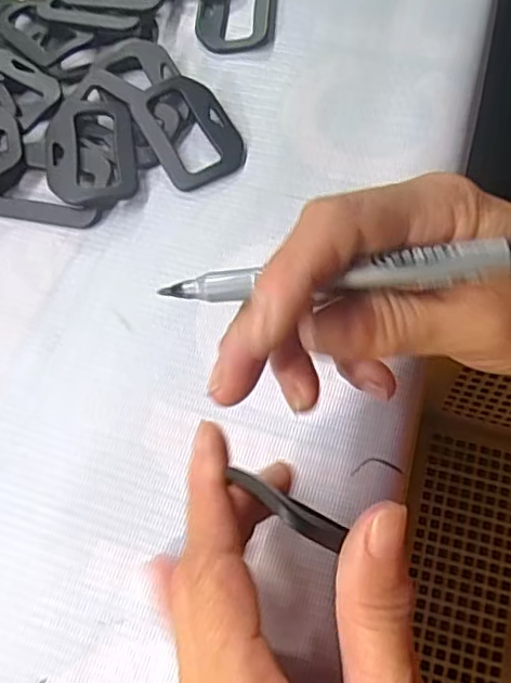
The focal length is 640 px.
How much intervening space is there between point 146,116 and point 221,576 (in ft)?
0.76

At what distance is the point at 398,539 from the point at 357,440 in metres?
0.09

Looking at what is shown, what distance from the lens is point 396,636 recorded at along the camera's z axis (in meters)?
0.16

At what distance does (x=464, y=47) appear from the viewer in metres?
0.34

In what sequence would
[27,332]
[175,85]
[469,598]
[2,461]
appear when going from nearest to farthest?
[2,461] < [27,332] < [175,85] < [469,598]

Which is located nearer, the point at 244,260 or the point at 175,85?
the point at 244,260

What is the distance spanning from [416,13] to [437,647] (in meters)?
0.36

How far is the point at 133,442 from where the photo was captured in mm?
258

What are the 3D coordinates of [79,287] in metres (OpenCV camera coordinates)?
(-0.080, -0.025, 0.293)

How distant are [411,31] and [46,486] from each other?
29.8 cm

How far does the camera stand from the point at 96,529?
24.6cm

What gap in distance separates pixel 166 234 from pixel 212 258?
26 mm

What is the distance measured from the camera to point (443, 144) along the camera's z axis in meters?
0.31

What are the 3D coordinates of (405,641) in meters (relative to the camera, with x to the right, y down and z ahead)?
(0.037, 0.074, 0.160)

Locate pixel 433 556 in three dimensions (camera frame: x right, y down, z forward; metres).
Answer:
(0.107, 0.128, 0.383)

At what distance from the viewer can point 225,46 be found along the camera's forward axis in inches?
13.80

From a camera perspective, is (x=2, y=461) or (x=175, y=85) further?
(x=175, y=85)

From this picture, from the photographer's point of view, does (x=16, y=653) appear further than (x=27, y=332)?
No

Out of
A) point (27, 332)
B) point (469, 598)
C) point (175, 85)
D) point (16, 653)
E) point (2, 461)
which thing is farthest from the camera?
point (469, 598)

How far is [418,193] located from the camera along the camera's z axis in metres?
0.18

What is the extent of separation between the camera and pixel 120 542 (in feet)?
0.80

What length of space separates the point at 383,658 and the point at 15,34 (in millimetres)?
354

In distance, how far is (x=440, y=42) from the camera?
34.2cm
